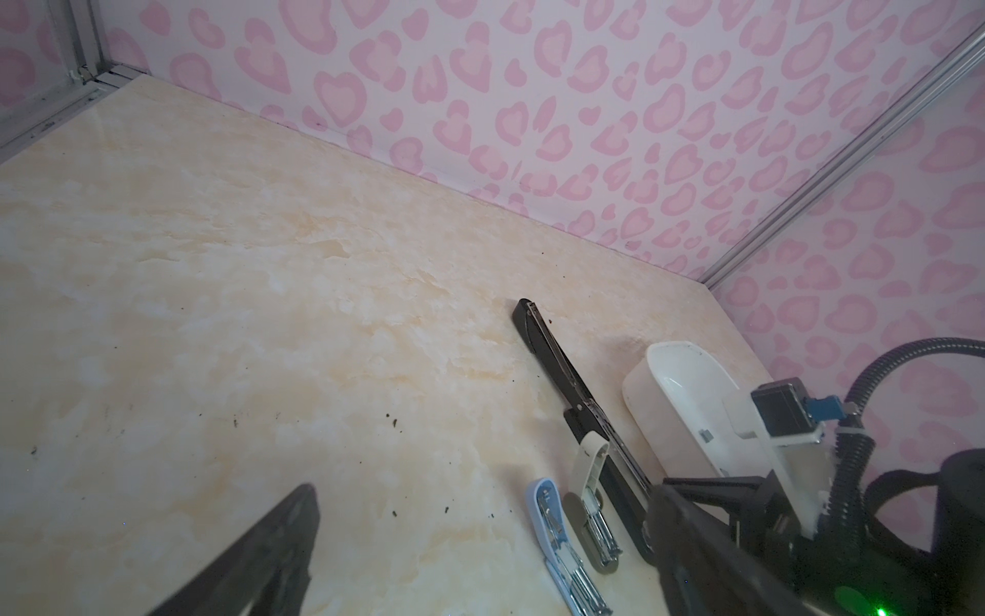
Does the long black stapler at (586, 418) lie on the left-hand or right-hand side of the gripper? right
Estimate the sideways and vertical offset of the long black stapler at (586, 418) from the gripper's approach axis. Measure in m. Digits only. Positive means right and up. 0.120, -0.180
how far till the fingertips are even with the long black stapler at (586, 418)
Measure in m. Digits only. 0.221
